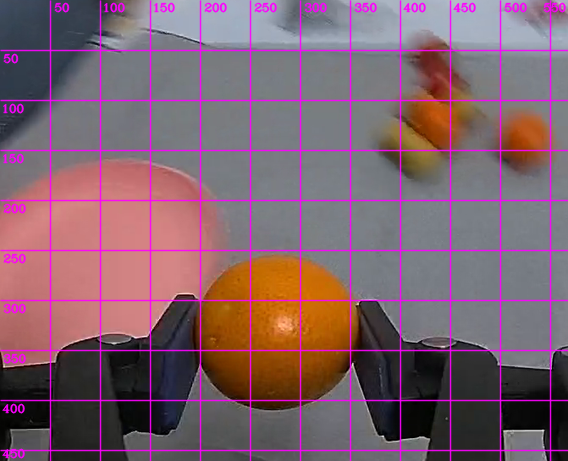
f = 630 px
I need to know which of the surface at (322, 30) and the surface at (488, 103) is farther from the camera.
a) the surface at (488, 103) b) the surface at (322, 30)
b) the surface at (322, 30)
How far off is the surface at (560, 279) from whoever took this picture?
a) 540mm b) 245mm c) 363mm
c) 363mm
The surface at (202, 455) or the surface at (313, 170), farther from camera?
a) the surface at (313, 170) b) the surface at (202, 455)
a) the surface at (313, 170)
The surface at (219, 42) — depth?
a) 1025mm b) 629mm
b) 629mm
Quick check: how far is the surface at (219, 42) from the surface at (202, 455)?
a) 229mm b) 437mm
b) 437mm
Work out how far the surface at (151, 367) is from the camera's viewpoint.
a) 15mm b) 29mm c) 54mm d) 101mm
d) 101mm
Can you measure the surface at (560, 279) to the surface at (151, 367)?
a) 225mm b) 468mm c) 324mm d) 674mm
c) 324mm
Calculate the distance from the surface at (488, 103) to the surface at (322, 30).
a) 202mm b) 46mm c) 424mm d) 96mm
a) 202mm
